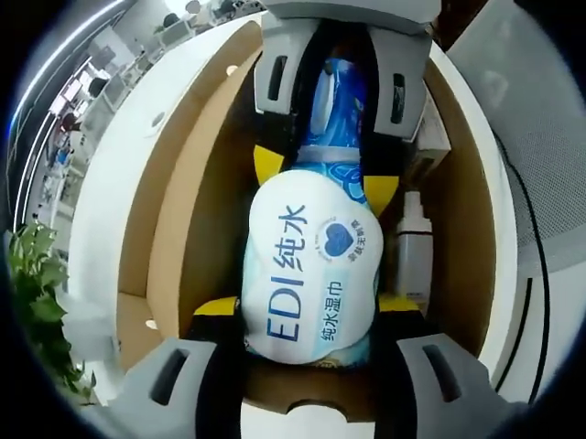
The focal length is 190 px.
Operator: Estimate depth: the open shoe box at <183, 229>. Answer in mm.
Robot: It's 92 mm away.
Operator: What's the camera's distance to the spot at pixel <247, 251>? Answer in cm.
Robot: 11.3 cm from the camera.
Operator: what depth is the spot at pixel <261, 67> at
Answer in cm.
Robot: That's 8.5 cm.
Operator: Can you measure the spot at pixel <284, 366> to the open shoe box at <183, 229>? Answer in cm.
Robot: My estimate is 9.9 cm.
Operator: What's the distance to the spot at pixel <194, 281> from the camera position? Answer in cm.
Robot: About 8.8 cm.
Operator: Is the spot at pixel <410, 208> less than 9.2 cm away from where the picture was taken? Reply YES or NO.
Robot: NO.
